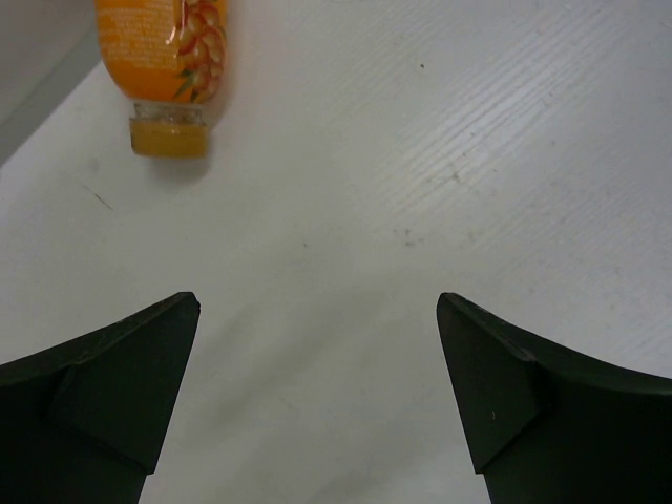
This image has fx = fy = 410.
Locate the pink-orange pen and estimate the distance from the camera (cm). Not visible.
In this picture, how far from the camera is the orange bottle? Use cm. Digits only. 19.3
